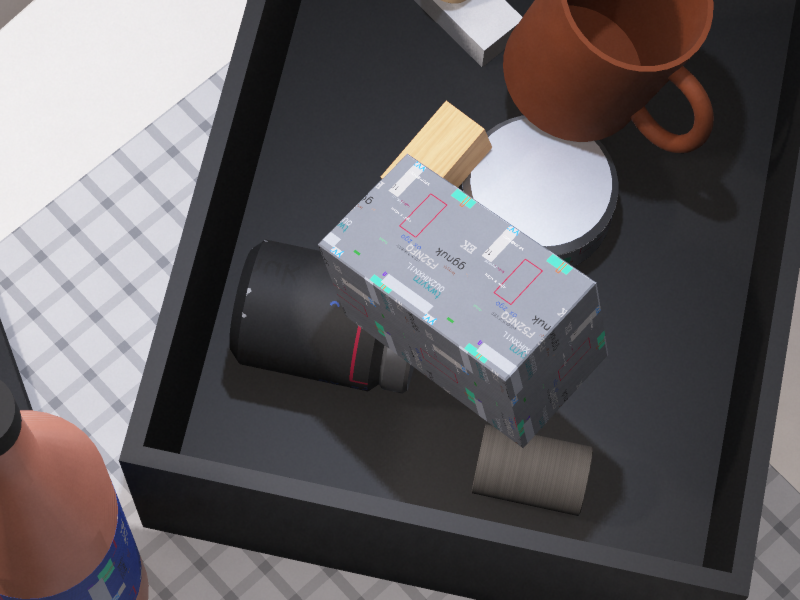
Input: How far does the cylinder at (533, 471) lie from the point of view of this shot? Answer in a sentence.
Output: The cylinder at (533, 471) has a depth from the camera of 104.3 cm.
Input: Please report the distance between the lens and the can at (547, 187). Answer in a sentence.
Output: From the lens, the can at (547, 187) is about 110.2 cm away.
Input: Depth ordering question: the spot at (595, 206) in front of the box at (466, 299) relative to the camera?
Output: no
Input: The can at (547, 187) to the spot at (726, 402), how far? Answer in a sentence.
Output: The distance separating the can at (547, 187) and the spot at (726, 402) is roughly 15.1 cm.
Input: Estimate depth: the mug at (602, 85). Answer in a sentence.
Output: From where the picture was taken, the mug at (602, 85) is about 103.7 cm away.
Input: How far is the spot at (656, 478) from where the picture was taken? Answer in a sentence.
Output: The distance from the camera to the spot at (656, 478) is 108.0 cm.
Input: Please report the distance between the lens and the spot at (388, 109). Answer in a sentence.
Output: The estimated depth of the spot at (388, 109) from the camera is 115.6 cm.
